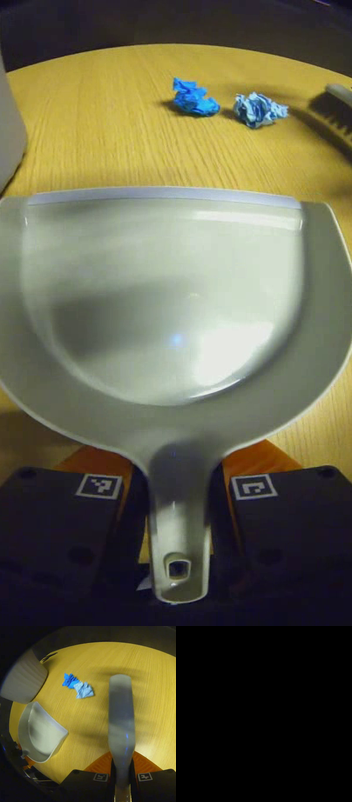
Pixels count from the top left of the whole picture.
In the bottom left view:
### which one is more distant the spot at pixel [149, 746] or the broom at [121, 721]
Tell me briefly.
The spot at pixel [149, 746] is the farther one.

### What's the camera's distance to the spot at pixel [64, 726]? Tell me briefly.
21.1 centimeters or so.

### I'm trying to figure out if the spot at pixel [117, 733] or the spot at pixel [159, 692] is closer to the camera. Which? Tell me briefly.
The spot at pixel [117, 733], it seems.

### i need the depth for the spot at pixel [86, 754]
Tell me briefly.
Close to 17.9 centimeters.

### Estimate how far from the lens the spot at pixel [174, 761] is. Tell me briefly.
9.0 centimeters from the camera.

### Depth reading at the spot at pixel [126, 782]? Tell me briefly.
6.6 centimeters, roughly.

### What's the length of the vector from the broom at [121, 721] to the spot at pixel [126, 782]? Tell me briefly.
Close to 9.3 centimeters.

